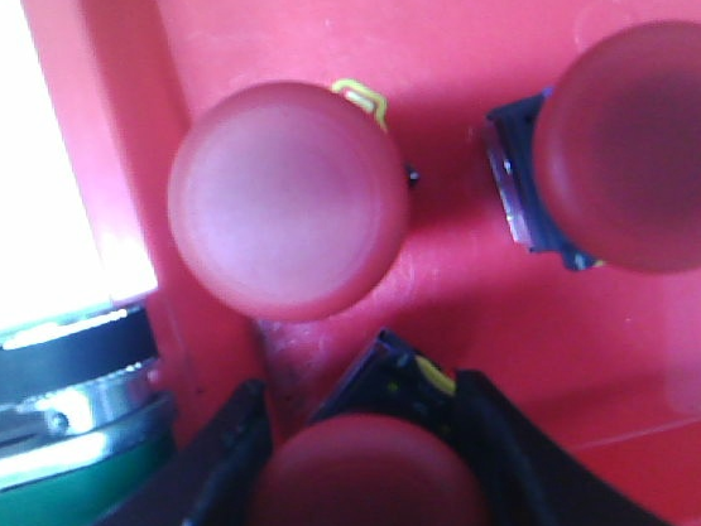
the red button at (371, 495) z-depth:
0.095 m.
farther-by the spot at pixel (193, 59) vs the spot at pixel (27, 411):
0.059 m.
the green belt at (32, 516) camera depth:
0.111 m.
sensor-to-spot at pixel (608, 486) distance:
0.076 m.
the red tray at (663, 333) depth (from camera):
0.170 m.
depth order the spot at pixel (153, 279) vs the spot at pixel (330, 367) - farther:
The spot at pixel (330, 367).
Euclidean distance the red tray at (663, 333) to the spot at pixel (330, 367):
0.092 m.
